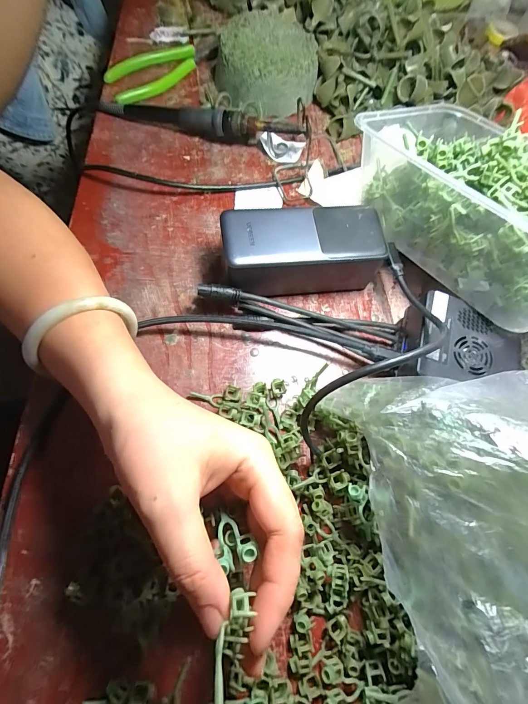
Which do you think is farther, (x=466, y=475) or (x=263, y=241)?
(x=263, y=241)

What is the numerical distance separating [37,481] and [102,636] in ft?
0.34

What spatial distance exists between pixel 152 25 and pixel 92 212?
0.27 metres

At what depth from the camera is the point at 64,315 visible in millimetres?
199

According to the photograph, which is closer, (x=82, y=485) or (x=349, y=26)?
(x=82, y=485)

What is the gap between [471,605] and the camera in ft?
0.58

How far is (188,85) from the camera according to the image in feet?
1.23

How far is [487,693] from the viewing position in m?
0.17

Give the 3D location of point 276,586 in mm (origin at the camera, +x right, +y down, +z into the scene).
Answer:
(5, 102, 148)

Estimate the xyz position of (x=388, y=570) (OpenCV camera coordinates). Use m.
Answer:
(0.066, 0.117, 0.183)

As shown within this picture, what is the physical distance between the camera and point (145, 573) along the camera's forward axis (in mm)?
210

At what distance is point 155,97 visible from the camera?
0.36m

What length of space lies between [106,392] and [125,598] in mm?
136

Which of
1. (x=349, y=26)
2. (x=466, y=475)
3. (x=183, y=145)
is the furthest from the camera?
(x=349, y=26)

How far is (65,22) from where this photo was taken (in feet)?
1.61

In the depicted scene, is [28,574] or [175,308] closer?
[28,574]

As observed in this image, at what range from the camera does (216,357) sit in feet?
0.90

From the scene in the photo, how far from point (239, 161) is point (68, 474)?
0.32 meters

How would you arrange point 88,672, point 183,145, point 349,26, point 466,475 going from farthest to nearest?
point 349,26
point 183,145
point 88,672
point 466,475

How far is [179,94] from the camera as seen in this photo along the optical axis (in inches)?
14.53

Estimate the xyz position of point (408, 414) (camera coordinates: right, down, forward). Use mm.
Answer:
(86, 37, 203)

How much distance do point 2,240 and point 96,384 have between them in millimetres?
122

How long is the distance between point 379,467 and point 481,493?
1.98 inches
